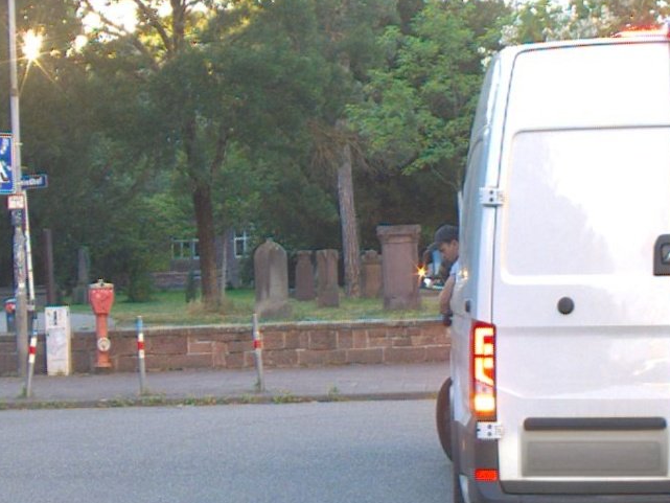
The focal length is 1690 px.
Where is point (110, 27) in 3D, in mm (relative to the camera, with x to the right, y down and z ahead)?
(-5505, -5210, 41279)

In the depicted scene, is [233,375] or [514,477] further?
[233,375]

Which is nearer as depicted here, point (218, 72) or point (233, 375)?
point (233, 375)

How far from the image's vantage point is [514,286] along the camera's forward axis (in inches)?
307

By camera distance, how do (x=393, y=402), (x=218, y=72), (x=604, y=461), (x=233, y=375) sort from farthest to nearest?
1. (x=218, y=72)
2. (x=233, y=375)
3. (x=393, y=402)
4. (x=604, y=461)

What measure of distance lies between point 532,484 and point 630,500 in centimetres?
45

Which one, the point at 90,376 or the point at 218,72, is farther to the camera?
the point at 218,72

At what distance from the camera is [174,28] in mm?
42118

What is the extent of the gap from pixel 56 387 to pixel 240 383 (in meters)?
2.49

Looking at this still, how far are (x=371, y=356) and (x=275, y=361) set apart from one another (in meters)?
1.40

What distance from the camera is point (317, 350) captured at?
24.3 meters

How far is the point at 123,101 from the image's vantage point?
4156 cm

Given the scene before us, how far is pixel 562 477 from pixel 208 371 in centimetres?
1654

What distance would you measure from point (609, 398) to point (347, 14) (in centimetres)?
3957

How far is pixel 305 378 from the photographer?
74.2 feet

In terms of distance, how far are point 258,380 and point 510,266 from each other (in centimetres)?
1412

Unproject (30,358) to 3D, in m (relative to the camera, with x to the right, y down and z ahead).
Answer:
(-3.83, 1.28, 21.24)

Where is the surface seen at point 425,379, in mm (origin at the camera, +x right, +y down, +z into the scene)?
(1182, 1589, 22046)

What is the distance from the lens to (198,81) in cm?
3892

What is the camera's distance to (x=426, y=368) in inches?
915

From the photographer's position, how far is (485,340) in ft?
25.4

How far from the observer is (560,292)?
25.5 feet

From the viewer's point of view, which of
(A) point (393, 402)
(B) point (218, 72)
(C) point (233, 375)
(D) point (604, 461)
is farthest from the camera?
(B) point (218, 72)
